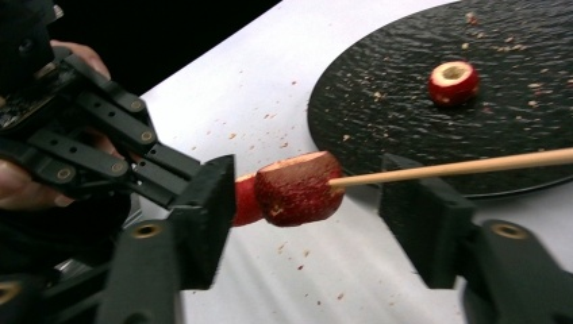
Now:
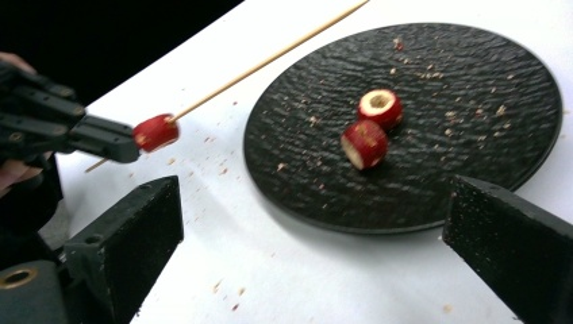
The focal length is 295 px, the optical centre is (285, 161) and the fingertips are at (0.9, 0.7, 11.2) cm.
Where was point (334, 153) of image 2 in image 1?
[401, 126]
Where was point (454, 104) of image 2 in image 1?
[539, 76]
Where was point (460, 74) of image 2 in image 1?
[546, 45]
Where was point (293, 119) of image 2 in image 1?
[357, 95]
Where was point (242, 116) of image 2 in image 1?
[302, 95]
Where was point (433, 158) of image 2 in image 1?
[514, 129]
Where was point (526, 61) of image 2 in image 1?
out of view
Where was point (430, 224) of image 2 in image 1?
[518, 190]
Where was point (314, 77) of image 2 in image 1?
[377, 55]
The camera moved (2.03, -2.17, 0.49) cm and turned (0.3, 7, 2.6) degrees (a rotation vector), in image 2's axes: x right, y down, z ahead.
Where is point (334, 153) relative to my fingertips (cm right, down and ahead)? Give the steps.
In image 1: (401, 126)
Lens distortion: small
Corrected for the turn = (401, 126) rotated by (-0.3, -7, -2.6) degrees = (359, 125)
Parallax in y = 125 - 153 = -28 px
Pixels from centre = 125 - 161 = -36 px
Depth = (focal length · move down - pixels from centre · move ahead) / parallax = (295 · (-2.17) - (-36) · 0.49) / (-28) = (-640.15 - (-17.64)) / (-28) = -622.51 / (-28) = 22.2 cm
Right of the camera = (x - centre x) · depth / focal length = (334 - 285) · 22.2 / 295 = 3.7 cm
Down from the camera = (y - centre y) · depth / focal length = (153 - 161) · 22.2 / 295 = -0.6 cm
From the fingertips = (right, down, depth) - fingertips = (3.7, -0.6, 22.2) - (0.9, 0.7, 11.2) = (2.8, -1.3, 11.0) cm
Between the fingers? no
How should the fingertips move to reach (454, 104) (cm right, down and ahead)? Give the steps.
In image 1: (539, 76)
Lens distortion: small
Corrected for the turn = (539, 76) rotated by (-0.3, -7, -2.6) degrees = (478, 75)
Parallax in y = 75 - 104 = -29 px
Pixels from centre = 75 - 161 = -86 px
Depth = (focal length · move down - pixels from centre · move ahead) / parallax = (295 · (-2.17) - (-86) · 0.49) / (-29) = (-640.15 - (-42.14)) / (-29) = -598.01 / (-29) = 20.6 cm
Right of the camera = (x - centre x) · depth / focal length = (454 - 285) · 20.6 / 295 = 11.8 cm
Down from the camera = (y - centre y) · depth / focal length = (104 - 161) · 20.6 / 295 = -4.0 cm
From the fingertips = (right, down, depth) - fingertips = (11.8, -4.0, 20.6) - (0.9, 0.7, 11.2) = (10.9, -4.7, 9.4) cm
Between the fingers? no
